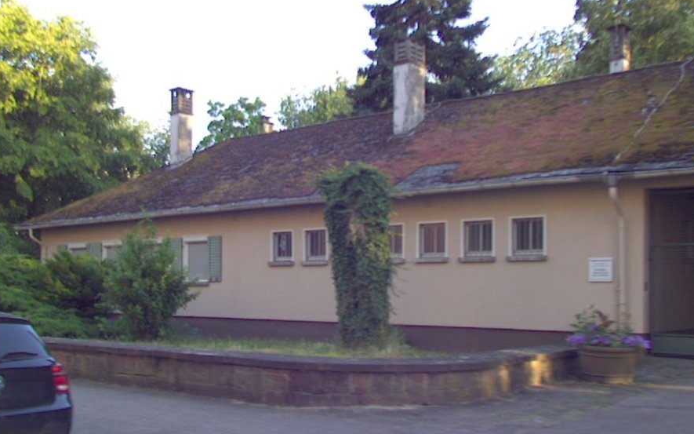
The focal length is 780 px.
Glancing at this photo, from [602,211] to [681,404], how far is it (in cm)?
617

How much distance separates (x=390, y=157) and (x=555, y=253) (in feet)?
17.4

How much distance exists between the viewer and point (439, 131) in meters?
19.5

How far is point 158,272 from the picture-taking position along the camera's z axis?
15939 millimetres

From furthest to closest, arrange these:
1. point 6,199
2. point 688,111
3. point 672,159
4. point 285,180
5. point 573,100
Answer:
point 6,199
point 285,180
point 573,100
point 688,111
point 672,159

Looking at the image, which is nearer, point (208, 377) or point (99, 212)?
point (208, 377)

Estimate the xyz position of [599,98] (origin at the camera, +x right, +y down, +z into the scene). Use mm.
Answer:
(5543, -2509, 17829)

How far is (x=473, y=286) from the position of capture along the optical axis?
1600 cm

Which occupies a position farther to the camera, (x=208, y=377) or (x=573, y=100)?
(x=573, y=100)

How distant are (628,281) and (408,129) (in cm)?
781

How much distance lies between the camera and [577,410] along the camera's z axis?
867cm

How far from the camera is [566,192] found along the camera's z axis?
15012 mm

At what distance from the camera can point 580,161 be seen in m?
14.8

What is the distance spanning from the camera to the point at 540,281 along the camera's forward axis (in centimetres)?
1515

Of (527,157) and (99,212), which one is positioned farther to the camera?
(99,212)

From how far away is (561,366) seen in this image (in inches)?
433

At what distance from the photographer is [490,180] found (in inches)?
607

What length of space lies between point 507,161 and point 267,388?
340 inches

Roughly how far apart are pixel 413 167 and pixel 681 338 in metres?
6.56

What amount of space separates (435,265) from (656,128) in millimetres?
4916

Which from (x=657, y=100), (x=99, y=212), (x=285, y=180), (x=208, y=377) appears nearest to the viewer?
(x=208, y=377)

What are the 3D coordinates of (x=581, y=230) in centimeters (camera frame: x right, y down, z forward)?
(432, 26, 1476)

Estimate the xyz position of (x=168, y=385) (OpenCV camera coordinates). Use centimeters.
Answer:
(-234, 215, 1002)
